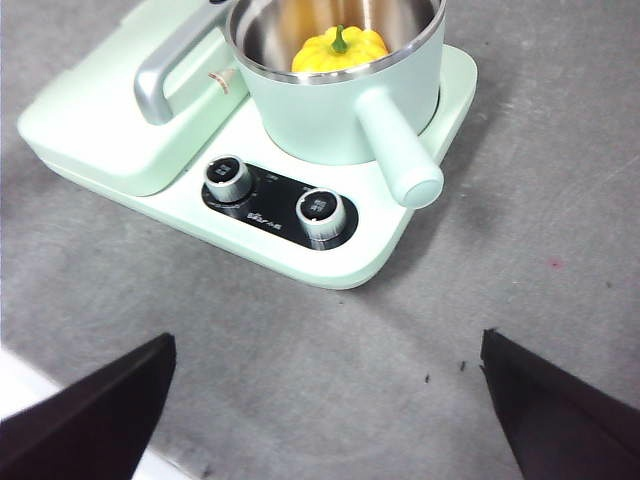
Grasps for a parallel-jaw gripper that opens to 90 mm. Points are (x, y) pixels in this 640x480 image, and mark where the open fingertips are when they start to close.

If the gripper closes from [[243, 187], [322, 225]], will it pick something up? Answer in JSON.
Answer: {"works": false, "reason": "finger_hits_object"}

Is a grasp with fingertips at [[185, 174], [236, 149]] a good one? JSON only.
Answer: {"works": false, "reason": "misses"}

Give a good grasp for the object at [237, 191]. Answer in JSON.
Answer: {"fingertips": [[198, 166], [266, 202]]}

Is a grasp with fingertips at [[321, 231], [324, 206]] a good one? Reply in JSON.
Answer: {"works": false, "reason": "too_narrow"}

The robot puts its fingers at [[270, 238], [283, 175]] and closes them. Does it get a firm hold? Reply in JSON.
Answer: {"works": false, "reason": "misses"}

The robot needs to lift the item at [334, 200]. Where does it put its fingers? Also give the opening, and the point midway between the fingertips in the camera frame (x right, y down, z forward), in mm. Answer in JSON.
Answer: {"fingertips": [[292, 223], [353, 210]], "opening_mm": 45, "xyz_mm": [-4, -16, 323]}

